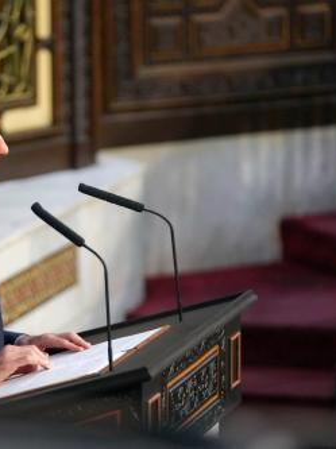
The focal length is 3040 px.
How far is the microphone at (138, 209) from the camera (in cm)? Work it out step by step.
Edge pixels: (78, 185), (182, 318)
True span across the line of sight ≈ 34.7 cm
Span in pixels = √((182 − 78)² + (318 − 185)²) = 169 px
Depth = focal length × true span / span in pixels = 3040 × 34.7 / 169 = 624.2 cm
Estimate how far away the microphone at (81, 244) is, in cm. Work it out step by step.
Edge pixels: (32, 204), (112, 368)
True span across the line of sight ≈ 35.2 cm
Span in pixels = √((112 − 32)² + (368 − 204)²) = 182 px
Depth = focal length × true span / span in pixels = 3040 × 35.2 / 182 = 588.0 cm
